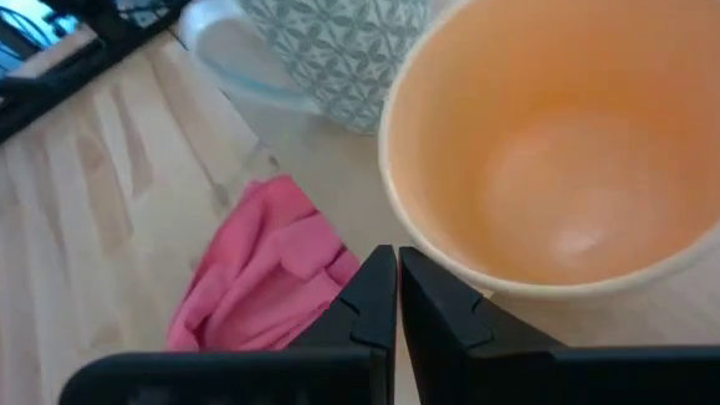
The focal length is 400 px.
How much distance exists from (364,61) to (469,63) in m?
0.057

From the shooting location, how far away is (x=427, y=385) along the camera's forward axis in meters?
0.081

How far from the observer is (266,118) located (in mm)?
261

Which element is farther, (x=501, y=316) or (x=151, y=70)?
(x=151, y=70)

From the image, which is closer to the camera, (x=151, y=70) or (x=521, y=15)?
(x=521, y=15)

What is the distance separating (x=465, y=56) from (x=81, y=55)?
73.3cm

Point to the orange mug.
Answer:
[568, 134]

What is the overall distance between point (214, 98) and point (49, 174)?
0.258 meters

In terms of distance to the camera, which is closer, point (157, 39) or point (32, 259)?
point (32, 259)

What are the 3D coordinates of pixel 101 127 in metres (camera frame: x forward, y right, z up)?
(0.570, -0.363, 0.106)

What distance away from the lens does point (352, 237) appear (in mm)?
203

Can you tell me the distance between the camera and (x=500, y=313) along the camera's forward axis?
0.070 m

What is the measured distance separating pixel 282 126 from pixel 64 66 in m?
0.602

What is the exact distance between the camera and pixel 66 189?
529mm

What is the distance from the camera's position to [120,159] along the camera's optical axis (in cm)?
52.4

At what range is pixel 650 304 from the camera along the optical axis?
0.497 ft

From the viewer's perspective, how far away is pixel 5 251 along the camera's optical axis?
20.07 inches

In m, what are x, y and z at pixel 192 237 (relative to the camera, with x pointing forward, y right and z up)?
(0.429, -0.176, -0.037)
